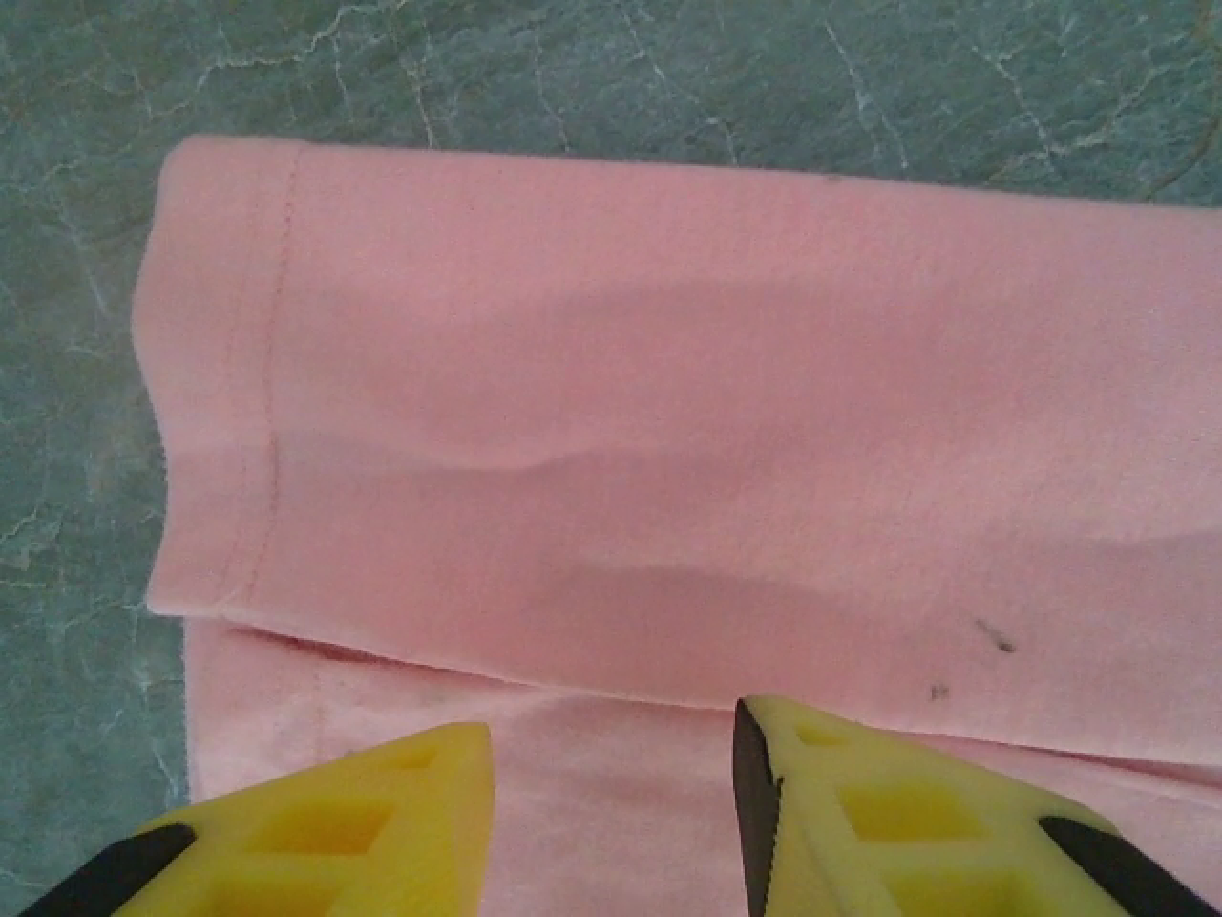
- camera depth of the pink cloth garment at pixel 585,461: 13.1 centimetres
